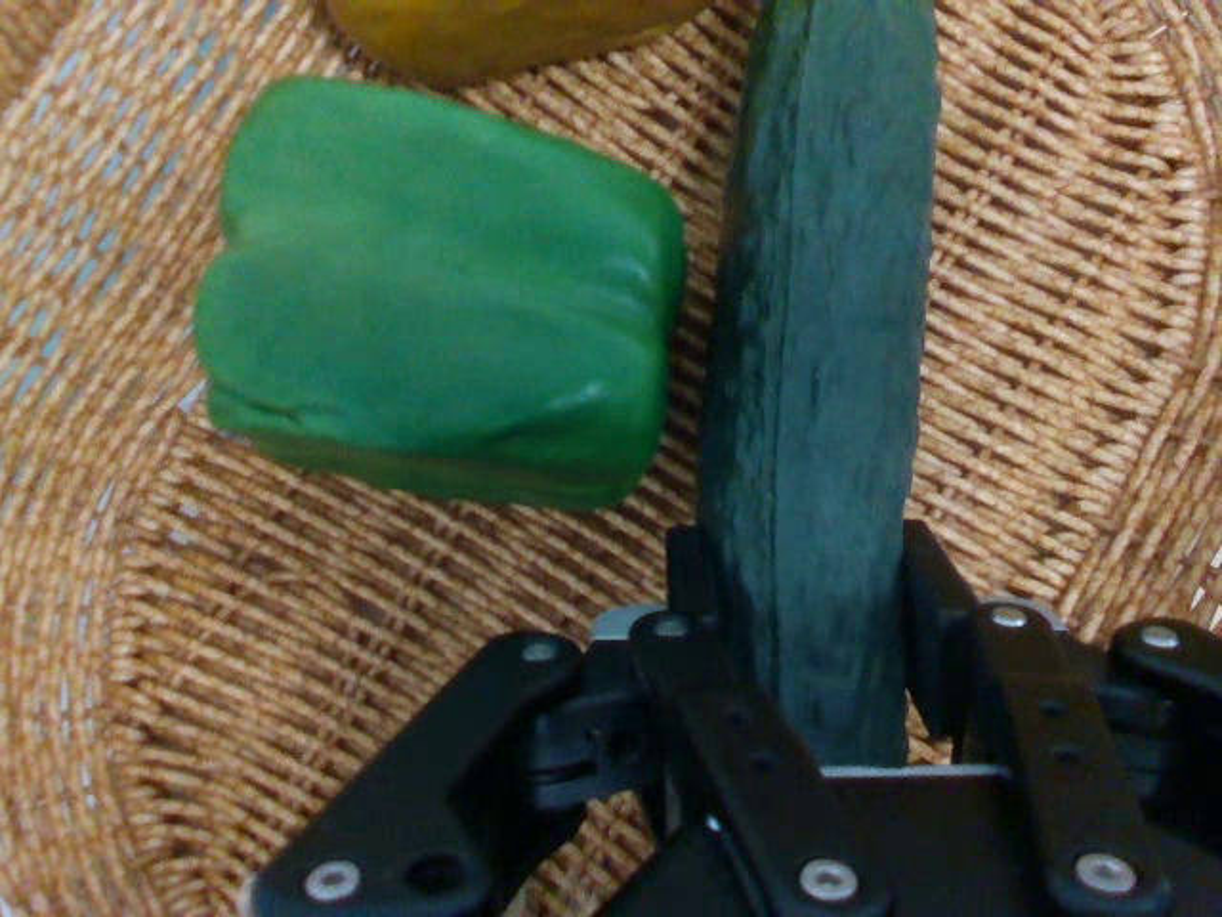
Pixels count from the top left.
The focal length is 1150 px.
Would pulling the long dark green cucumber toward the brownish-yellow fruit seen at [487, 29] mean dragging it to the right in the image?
No
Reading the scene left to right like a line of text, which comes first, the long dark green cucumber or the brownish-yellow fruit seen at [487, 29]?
The brownish-yellow fruit
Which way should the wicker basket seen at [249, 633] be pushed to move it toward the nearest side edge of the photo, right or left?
Left
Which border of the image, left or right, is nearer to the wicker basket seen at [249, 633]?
Left
